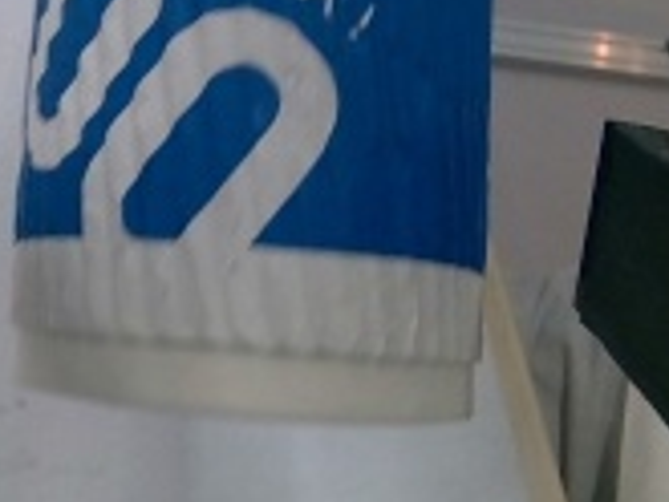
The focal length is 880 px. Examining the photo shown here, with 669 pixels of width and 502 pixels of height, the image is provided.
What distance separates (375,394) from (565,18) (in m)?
1.318

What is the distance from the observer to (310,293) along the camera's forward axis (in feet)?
0.295

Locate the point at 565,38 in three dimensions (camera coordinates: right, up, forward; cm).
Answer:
(32.0, 30.3, 129.0)

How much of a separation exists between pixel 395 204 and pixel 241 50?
0.074 feet

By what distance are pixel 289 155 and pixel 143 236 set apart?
1.7cm

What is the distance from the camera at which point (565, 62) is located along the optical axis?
1256 millimetres

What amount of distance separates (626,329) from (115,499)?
12.8 centimetres

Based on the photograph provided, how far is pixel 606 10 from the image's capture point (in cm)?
134.7

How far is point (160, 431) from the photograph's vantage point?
0.208 meters

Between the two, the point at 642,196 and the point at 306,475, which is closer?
the point at 642,196

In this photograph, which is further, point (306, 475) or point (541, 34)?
point (541, 34)

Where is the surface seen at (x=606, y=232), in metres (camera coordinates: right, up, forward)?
(0.032, 0.003, 0.113)

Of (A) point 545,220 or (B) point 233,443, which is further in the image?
(A) point 545,220

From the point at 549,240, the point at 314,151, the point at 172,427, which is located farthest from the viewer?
the point at 549,240

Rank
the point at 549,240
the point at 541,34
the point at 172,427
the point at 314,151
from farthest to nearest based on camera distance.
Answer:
the point at 541,34
the point at 549,240
the point at 172,427
the point at 314,151

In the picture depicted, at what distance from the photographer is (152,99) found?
8.8cm

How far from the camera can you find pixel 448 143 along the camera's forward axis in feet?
0.323

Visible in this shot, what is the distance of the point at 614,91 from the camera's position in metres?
1.242

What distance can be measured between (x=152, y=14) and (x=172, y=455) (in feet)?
0.453

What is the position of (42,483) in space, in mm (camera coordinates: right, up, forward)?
(-65, -52, 194)

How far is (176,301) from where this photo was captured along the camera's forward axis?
8.8cm

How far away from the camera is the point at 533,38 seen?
4.185 feet
